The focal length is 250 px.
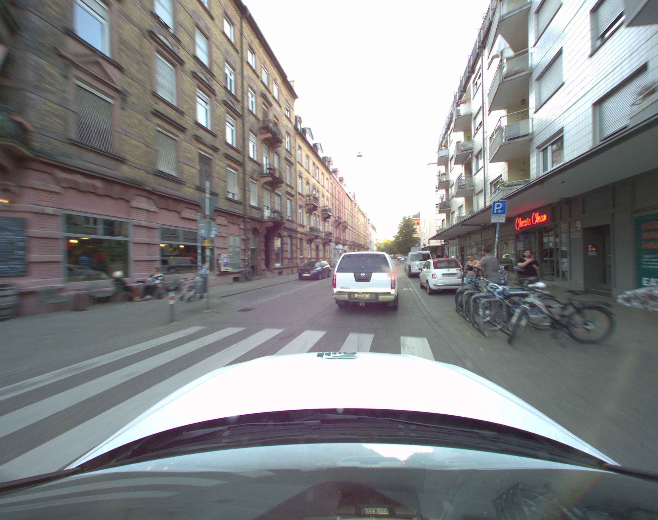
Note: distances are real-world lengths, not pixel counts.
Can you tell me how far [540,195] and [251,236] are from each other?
17.5 m

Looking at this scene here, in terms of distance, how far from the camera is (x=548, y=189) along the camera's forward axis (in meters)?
8.21

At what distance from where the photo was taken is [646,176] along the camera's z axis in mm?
6236

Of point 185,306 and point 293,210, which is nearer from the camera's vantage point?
point 185,306

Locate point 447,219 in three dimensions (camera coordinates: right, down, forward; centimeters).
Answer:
(1307, -441, 2820)

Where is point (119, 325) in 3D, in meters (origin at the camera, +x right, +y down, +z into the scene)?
(-5.31, 1.63, 6.09)

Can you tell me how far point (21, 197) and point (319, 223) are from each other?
94.1 ft

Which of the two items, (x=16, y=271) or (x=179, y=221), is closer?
(x=16, y=271)

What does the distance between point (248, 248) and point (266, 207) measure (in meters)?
5.03

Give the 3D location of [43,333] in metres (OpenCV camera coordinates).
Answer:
(-6.33, 1.61, 5.37)

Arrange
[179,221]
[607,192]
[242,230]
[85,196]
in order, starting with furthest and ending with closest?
[242,230] > [179,221] > [85,196] > [607,192]

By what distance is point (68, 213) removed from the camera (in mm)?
7774

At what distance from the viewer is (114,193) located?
9071mm

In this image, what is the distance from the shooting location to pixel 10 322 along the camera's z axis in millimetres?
6162

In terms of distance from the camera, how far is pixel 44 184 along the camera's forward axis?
23.6ft

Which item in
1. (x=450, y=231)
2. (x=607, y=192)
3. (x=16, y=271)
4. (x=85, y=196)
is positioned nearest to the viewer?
(x=16, y=271)

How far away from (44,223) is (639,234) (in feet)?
54.2

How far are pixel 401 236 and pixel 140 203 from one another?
204 ft

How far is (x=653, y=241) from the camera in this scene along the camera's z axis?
613 centimetres

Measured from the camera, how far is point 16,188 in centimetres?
675

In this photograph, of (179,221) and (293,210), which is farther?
(293,210)

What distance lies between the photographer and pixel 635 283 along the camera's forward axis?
6.60 meters

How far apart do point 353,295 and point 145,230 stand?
30.4ft
